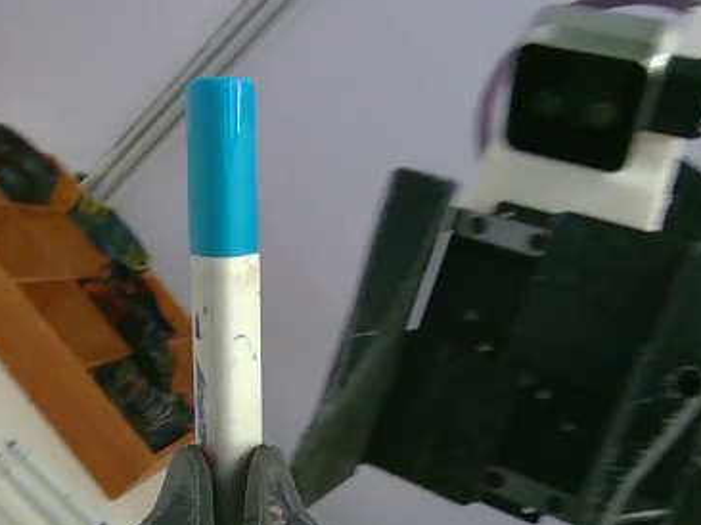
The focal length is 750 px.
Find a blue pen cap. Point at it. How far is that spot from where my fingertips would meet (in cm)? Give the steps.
Where the fingertips would meet: at (233, 463), depth: about 14.9 cm
Blue pen cap: at (223, 167), depth: about 12.6 cm
Ahead = object depth - fingertip depth = 12.6 - 14.9 = -2.3 cm
Right of the fingertips: about -0.1 cm
Down from the fingertips: about -5.3 cm
Straight-line distance = sqrt(ahead^2 + right^2 + down^2) = sqrt((-2.3)^2 + (-0.1)^2 + (-5.3)^2) = 5.8 cm
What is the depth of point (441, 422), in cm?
25.1
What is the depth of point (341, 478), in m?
0.224
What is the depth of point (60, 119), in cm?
87.0
